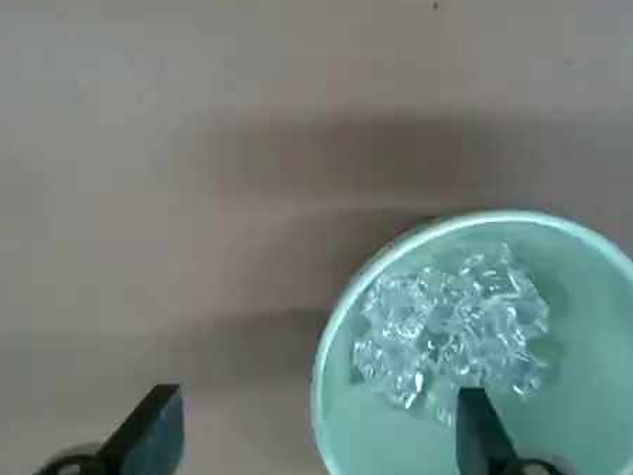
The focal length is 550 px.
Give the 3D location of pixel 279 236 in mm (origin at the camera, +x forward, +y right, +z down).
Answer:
(216, -14, 0)

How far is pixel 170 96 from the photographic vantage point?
0.20m

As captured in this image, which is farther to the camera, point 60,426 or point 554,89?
point 60,426

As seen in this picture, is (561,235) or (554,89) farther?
(554,89)

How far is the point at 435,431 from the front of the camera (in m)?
0.21

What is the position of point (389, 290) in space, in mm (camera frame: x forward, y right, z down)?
(202, 27, 20)

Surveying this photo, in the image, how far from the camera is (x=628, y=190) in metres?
0.22

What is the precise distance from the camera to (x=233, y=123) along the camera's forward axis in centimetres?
20.6

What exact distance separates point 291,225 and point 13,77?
113mm

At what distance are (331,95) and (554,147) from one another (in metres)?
0.09

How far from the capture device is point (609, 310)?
0.19 meters

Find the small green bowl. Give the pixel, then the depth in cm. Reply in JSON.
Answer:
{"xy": [604, 358], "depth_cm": 19.8}

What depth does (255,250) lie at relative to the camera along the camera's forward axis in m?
0.22

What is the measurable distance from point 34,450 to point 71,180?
4.47 inches

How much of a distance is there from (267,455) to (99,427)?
7.0 centimetres

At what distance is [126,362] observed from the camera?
0.740 feet

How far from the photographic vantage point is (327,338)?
0.16 m

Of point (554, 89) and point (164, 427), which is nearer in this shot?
point (164, 427)
